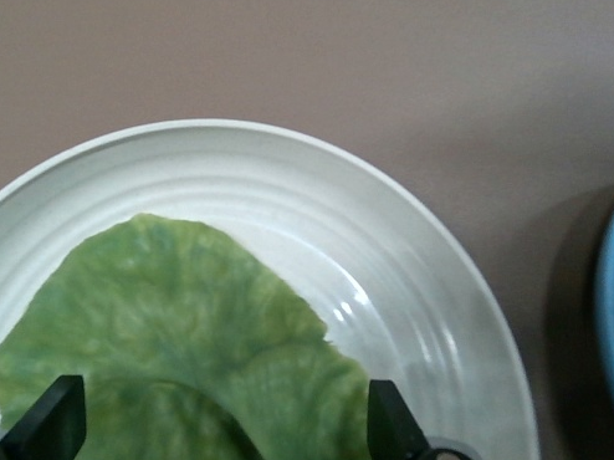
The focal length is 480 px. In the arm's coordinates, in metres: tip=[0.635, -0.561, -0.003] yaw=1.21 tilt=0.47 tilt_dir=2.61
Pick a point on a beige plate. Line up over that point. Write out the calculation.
Beige plate: at (229, 177)
Where the gripper would land: (227, 402)
Offset right in the picture ≈ 0.000 m
Offset up in the picture ≈ 0.081 m
Picture right, in the arm's axes = (cos(yaw), sin(yaw)) = (cos(1.21), sin(1.21)) = (0.353, 0.936)
Picture up, in the arm's axes = (-sin(yaw), cos(yaw)) = (-0.936, 0.353)
Move = offset right × picture right + offset up × picture up = 0.000 × (0.353, 0.936) + 0.081 × (-0.936, 0.353) = (-0.076, 0.029) m
New position = tip + move = (0.635, -0.561) + (-0.076, 0.029) = (0.559, -0.532) m
Distance to move = √((-0.076)² + 0.029²) = 0.081 m
Lined up before moving (within 0.02 m)? 0.081 ≥ 0.02, so no
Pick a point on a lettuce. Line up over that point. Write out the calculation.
Lettuce: at (179, 353)
Where the gripper would land: (227, 402)
Offset right in the picture ≈ -0.016 m
Offset up in the picture ≈ 0.015 m
Picture right, in the arm's axes = (cos(yaw), sin(yaw)) = (cos(1.21), sin(1.21)) = (0.353, 0.936)
Picture up, in the arm's axes = (-sin(yaw), cos(yaw)) = (-0.936, 0.353)
Move = offset right × picture right + offset up × picture up = -0.016 × (0.353, 0.936) + 0.015 × (-0.936, 0.353) = (-0.020, -0.010) m
New position = tip + move = (0.635, -0.561) + (-0.020, -0.010) = (0.615, -0.571) m
Distance to move = √((-0.020)² + (-0.010)²) = 0.022 m
Lined up before moving (within 0.02 m)? 0.022 ≥ 0.02, so no
